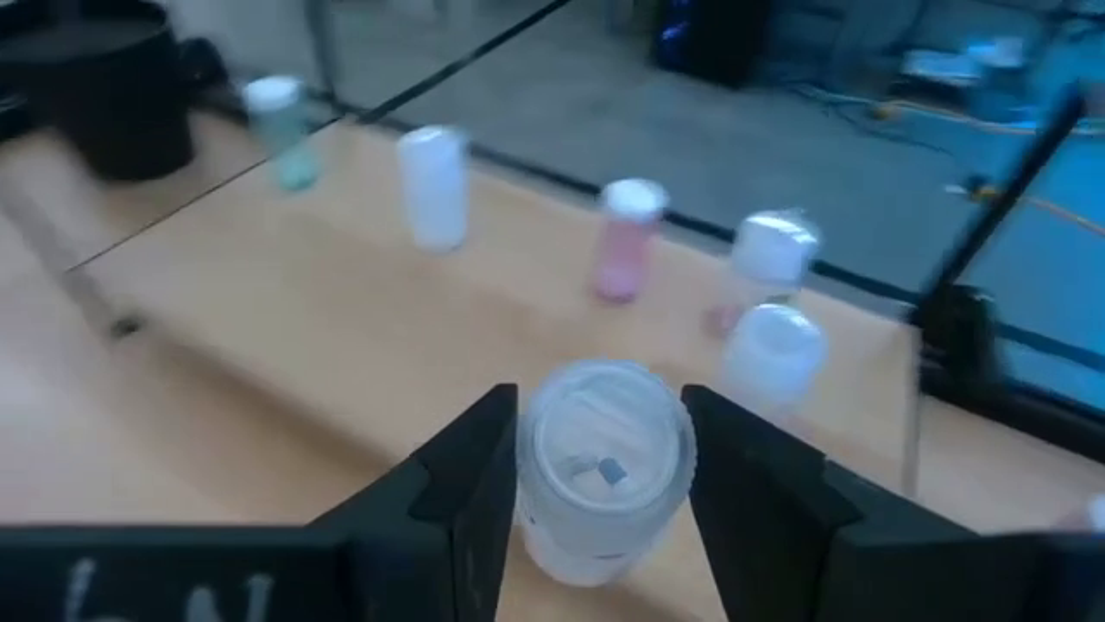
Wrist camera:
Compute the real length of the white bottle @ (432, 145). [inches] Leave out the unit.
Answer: 2.7
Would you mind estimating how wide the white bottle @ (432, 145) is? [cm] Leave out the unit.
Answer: 3.5
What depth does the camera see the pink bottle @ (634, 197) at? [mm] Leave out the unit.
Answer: 268
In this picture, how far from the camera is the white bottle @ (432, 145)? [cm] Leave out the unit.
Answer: 29.1
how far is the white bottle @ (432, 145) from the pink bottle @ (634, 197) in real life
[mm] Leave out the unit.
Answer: 108
